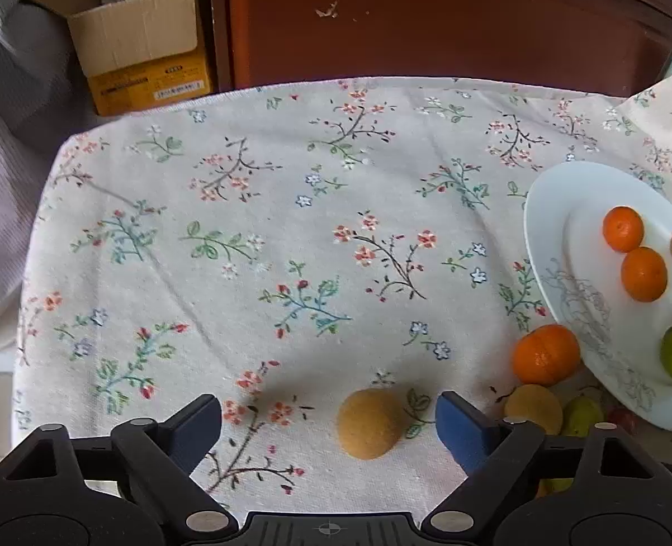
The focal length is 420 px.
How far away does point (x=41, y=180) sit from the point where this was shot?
34.6 cm.
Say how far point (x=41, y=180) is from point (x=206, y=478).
36.6 cm.
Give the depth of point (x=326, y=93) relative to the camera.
29.0 cm.
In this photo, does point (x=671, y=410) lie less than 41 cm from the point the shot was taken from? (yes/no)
Yes.
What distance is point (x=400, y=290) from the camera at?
21.1 cm.
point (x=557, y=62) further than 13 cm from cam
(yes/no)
Yes.
